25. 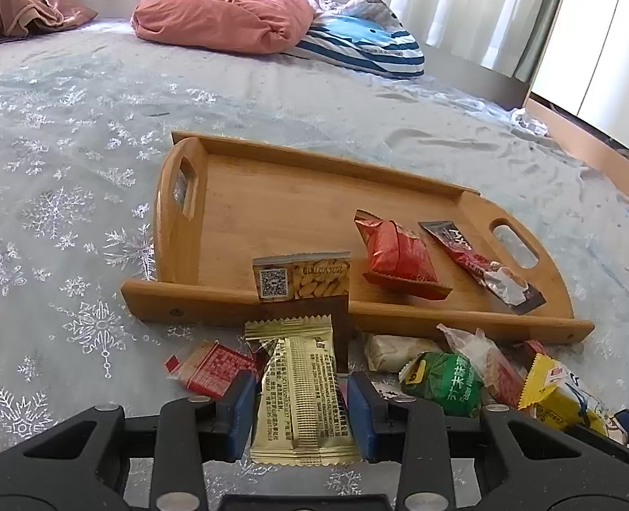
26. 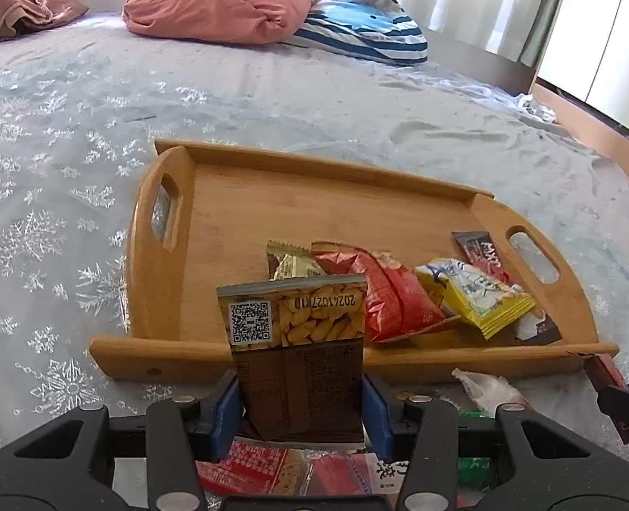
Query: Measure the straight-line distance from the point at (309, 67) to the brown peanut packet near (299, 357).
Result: approximately 925 mm
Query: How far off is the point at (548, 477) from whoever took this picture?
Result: approximately 59 mm
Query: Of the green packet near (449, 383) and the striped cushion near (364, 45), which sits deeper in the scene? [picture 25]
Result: the striped cushion
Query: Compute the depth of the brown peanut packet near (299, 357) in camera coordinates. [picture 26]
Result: approximately 138 mm
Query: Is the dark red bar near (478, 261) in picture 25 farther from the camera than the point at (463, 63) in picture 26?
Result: nope
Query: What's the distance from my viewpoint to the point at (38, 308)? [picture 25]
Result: approximately 204 mm
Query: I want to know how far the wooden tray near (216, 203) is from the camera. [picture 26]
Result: approximately 337 mm
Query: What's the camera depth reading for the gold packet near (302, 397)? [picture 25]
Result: approximately 150 mm
